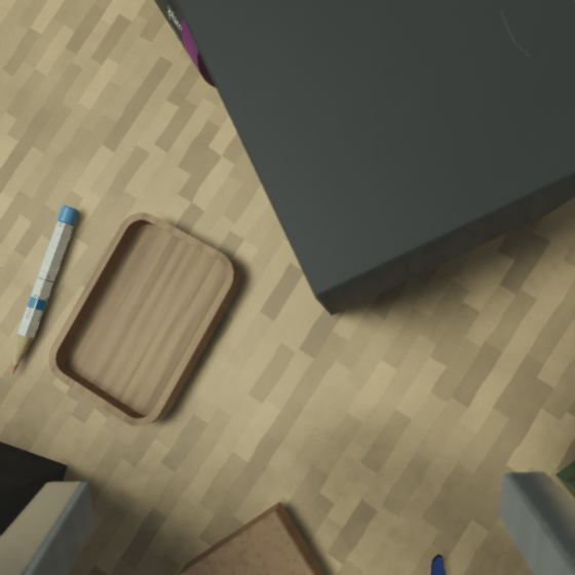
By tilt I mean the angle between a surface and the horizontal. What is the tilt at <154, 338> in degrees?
0°
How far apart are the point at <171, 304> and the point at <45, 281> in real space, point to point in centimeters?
6.9 cm
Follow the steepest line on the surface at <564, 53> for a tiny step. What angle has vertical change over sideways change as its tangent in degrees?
0°
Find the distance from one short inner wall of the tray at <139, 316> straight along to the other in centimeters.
8.6 cm
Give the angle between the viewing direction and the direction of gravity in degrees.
10°
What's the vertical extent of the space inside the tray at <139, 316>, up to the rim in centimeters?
1.0 cm
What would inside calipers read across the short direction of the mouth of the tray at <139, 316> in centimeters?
5.8 cm
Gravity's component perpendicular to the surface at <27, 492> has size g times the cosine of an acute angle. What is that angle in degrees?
90°
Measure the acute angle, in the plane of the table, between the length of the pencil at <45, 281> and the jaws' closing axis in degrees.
71°
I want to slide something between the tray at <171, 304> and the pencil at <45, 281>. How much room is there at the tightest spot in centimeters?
1.7 cm
